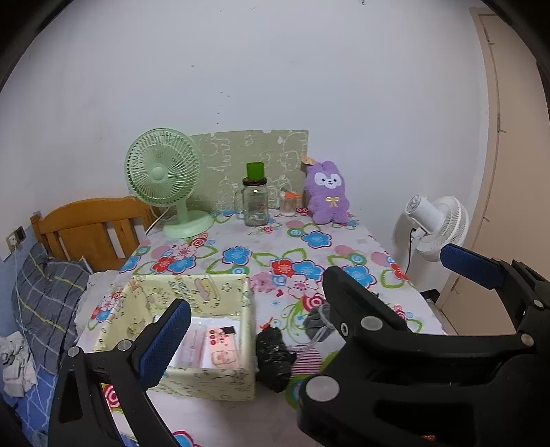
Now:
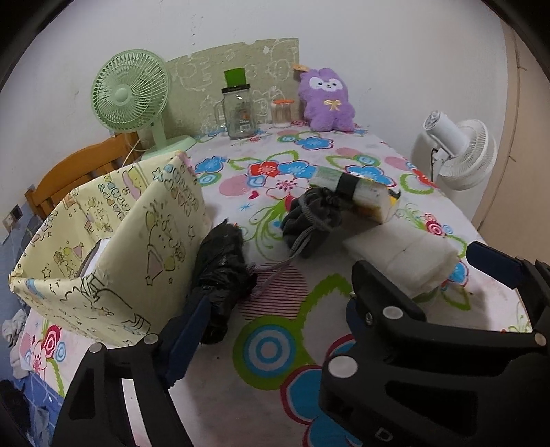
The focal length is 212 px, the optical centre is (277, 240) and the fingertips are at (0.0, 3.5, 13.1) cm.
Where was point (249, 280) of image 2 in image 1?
[293, 357]
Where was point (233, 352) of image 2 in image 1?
[285, 394]
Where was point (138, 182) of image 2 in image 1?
[208, 289]
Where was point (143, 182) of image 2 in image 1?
[213, 289]
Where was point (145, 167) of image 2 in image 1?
[217, 280]
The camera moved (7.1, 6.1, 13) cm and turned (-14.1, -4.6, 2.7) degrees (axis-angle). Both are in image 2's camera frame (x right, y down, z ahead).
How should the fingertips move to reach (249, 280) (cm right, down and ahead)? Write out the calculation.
Same point in image 1: (293, 357)
Lens distortion: too large to triangulate
Depth ≈ 16.0 cm
Right of the camera = (x − centre x) × depth ÷ focal length = (249 − 277) × 16.0 ÷ 212 = -2.1 cm
Down from the camera = (y − centre y) × depth ÷ focal length = (280 − 240) × 16.0 ÷ 212 = 3.0 cm
From the fingertips = (right, down, depth) − fingertips = (-2.1, 3.0, 16.0) − (0.0, 3.5, 13.1) = (-2.1, -0.5, 2.9) cm
Would the fingertips close on that exact spot? no
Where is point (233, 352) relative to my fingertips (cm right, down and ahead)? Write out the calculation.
Same point in image 1: (285, 394)
Lens distortion: too large to triangulate
Depth ≈ 13.6 cm
Right of the camera ≈ -3.2 cm
Down from the camera ≈ 8.1 cm
From the fingertips = (right, down, depth) − fingertips = (-3.2, 8.1, 13.6) − (0.0, 3.5, 13.1) = (-3.2, 4.6, 0.5) cm
Would the fingertips close on that exact spot? no
